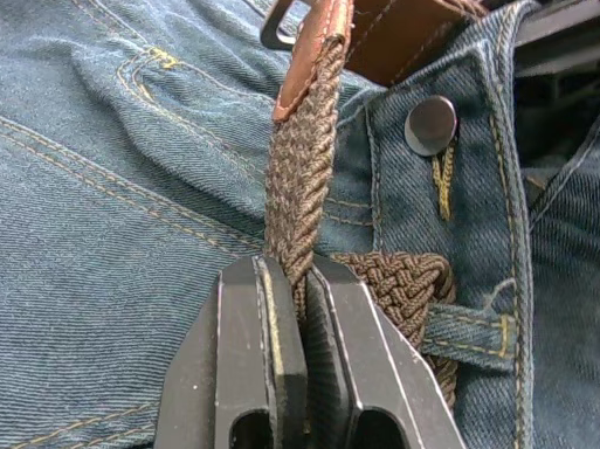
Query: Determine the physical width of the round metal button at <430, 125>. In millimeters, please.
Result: 16 mm.
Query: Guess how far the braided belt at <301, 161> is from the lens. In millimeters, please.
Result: 91 mm.
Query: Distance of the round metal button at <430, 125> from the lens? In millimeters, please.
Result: 128 mm.
